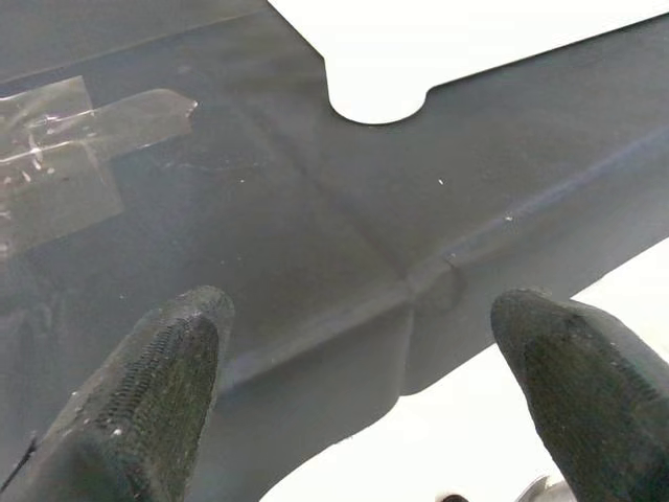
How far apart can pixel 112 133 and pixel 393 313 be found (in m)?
0.192

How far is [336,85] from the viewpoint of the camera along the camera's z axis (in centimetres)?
23.8

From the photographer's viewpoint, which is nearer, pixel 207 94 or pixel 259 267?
pixel 259 267

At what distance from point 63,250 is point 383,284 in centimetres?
14.5

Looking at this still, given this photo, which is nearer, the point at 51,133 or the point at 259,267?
the point at 259,267

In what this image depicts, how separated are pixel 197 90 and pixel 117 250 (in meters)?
0.127

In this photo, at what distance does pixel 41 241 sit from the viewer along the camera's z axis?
19.8 centimetres

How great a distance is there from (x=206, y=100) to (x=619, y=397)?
0.848 feet

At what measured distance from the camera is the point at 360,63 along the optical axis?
0.769 ft

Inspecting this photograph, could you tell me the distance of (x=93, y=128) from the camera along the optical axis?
25.0 cm

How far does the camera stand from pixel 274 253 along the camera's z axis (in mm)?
186

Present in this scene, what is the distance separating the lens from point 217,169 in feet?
0.724

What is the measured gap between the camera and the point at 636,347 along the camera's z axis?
0.066 metres

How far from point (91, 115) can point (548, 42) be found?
0.288 m

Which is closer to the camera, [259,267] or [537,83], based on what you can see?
[259,267]

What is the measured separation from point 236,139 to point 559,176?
0.169 metres

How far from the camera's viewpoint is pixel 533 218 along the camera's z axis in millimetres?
204

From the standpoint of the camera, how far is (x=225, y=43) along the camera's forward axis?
0.306 metres

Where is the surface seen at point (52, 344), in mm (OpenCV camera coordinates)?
(-109, 37, 163)

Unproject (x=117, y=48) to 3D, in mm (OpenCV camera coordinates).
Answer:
(-161, -147, 311)

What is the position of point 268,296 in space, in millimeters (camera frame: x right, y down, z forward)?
(-28, 19, 173)
